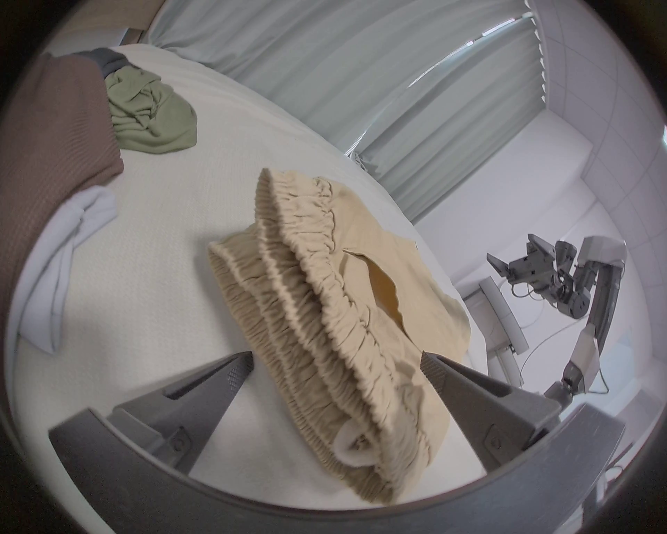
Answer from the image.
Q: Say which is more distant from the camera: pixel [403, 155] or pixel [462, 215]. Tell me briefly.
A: Pixel [462, 215].
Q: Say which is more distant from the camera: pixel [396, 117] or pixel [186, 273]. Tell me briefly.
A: Pixel [396, 117].
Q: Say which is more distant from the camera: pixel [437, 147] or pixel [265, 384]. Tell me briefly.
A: Pixel [437, 147].
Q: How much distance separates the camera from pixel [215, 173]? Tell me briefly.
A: Roughly 12.5 cm.
